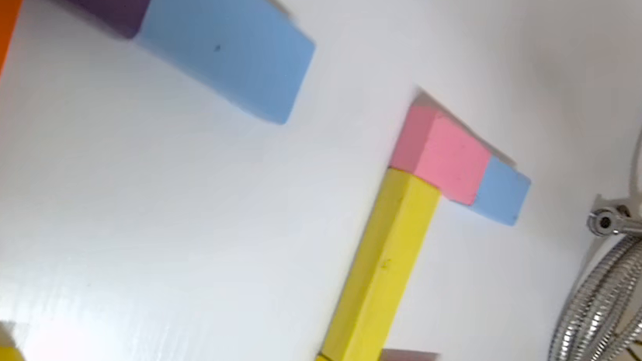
Operator: How wide should I open the fingers to get around the pink block at (442, 154)?
Robot: 2.9 cm
Operator: Compute the depth of the light blue block at (213, 28) in camera coordinates.
Robot: 14.8 cm
Operator: please estimate depth for the pink block at (442, 154)
Robot: 24.0 cm
Operator: Distance of the light blue block at (213, 28) relative to the pink block at (442, 154)?
Robot: 13.6 cm
